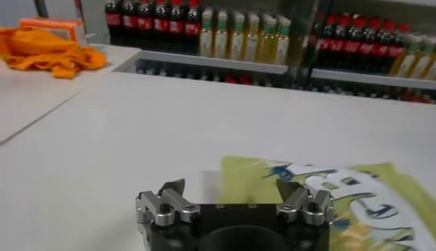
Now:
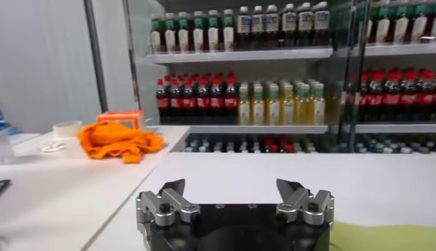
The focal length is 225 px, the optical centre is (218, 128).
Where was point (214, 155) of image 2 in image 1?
[160, 78]
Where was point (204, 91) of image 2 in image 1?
[162, 12]
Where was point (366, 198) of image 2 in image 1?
[299, 129]
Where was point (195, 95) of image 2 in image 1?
[151, 15]
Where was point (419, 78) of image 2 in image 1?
[380, 29]
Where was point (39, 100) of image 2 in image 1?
out of view
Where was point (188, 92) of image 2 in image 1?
[143, 10]
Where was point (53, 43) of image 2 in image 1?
out of view
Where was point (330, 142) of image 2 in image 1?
[287, 83]
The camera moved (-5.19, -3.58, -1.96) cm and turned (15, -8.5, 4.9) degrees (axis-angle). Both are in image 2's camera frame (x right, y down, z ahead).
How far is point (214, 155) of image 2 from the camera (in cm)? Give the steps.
In image 1: (160, 78)
Lens distortion: small
With the camera's turn undone = (160, 78) rotated by (-15, 8.5, -4.9) degrees = (194, 142)
Disparity in x = 194 - 214 = -20 px
Pixels from centre = 194 - 218 = -24 px
Depth = (focal length * move right - pixels from centre * move ahead) / disparity = (225 * (-5.19) - (-24) * (-1.96)) / (-20) = (-1167.75 - 47.04) / (-20) = -1214.79 / (-20) = 60.7 cm
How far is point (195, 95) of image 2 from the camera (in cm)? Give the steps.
In image 1: (151, 15)
Lens distortion: small
With the camera's turn undone = (151, 15) rotated by (-15, 8.5, -4.9) degrees = (184, 88)
Disparity in x = 184 - 195 = -11 px
Pixels from centre = 184 - 218 = -34 px
Depth = (focal length * move right - pixels from centre * move ahead) / disparity = (225 * (-5.19) - (-34) * (-1.96)) / (-11) = (-1167.75 - 66.64) / (-11) = -1234.39 / (-11) = 112.2 cm
